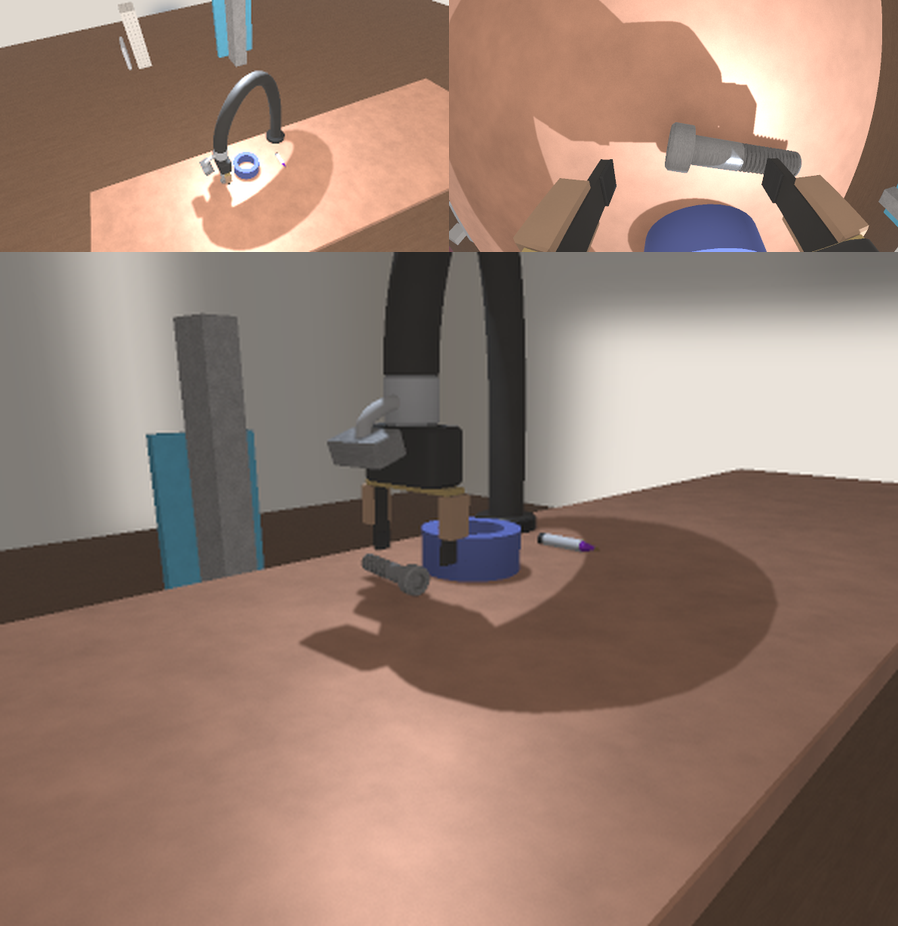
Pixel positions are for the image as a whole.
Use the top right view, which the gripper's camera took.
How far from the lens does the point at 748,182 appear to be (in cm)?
16.0

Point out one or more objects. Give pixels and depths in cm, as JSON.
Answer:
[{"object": "bolt", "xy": [721, 153], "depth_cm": 12.4}]

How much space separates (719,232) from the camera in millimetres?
136

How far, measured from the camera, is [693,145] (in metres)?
0.118

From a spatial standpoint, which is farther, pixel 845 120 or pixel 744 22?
pixel 845 120

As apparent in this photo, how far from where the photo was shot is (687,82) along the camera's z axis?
0.134 meters

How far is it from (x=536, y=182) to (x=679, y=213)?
0.135m

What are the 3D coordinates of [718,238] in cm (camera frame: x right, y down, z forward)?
(3.1, 7.9, 13.0)

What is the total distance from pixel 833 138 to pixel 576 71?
0.705 ft

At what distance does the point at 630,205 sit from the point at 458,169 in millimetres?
244

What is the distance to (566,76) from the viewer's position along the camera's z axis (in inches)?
5.21

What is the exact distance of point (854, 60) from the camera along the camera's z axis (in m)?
0.124

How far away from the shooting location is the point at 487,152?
15.5 cm

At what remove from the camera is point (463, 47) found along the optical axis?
11.9 centimetres

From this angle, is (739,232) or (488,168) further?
(488,168)

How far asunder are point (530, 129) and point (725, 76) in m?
0.157

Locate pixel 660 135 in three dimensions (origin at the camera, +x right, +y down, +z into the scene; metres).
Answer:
(-0.009, 0.007, 0.146)
